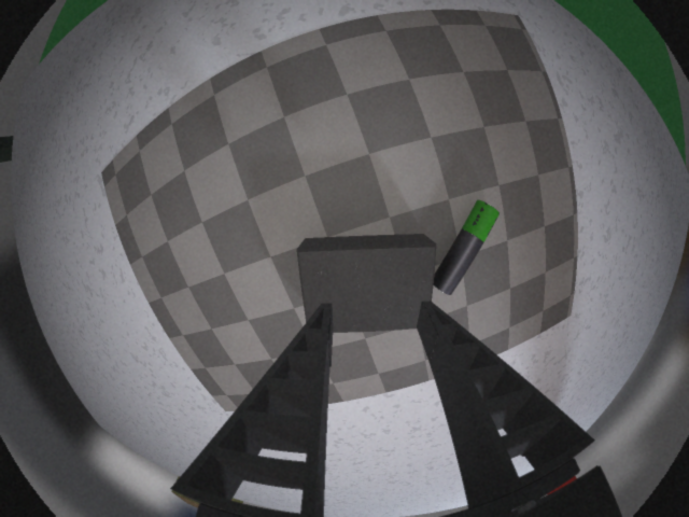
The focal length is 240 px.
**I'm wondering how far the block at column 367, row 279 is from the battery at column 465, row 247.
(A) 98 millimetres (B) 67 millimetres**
B

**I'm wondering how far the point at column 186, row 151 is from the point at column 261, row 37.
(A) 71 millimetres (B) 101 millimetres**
B

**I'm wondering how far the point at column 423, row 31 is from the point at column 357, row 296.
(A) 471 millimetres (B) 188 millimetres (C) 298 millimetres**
B

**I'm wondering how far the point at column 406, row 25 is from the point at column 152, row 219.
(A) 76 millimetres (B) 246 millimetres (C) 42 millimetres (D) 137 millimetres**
B

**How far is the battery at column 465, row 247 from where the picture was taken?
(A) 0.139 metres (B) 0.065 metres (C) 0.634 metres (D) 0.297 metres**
A

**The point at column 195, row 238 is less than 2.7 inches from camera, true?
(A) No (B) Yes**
A

